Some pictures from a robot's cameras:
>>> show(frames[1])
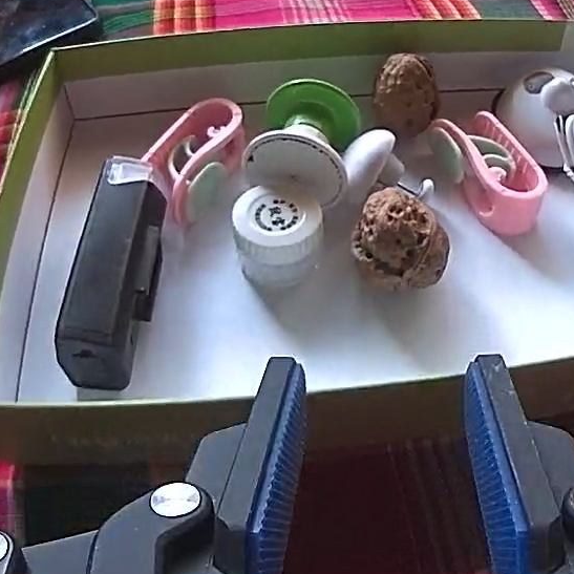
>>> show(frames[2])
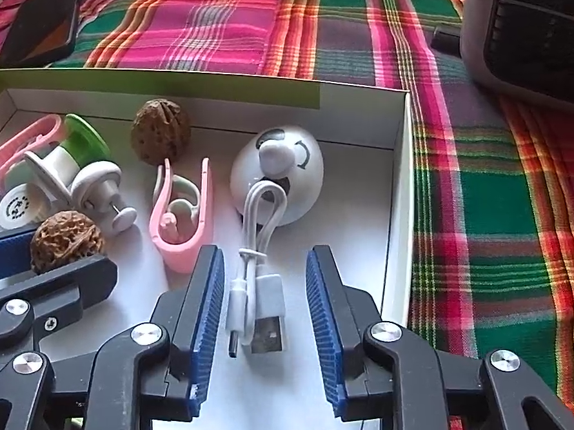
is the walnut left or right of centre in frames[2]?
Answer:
left
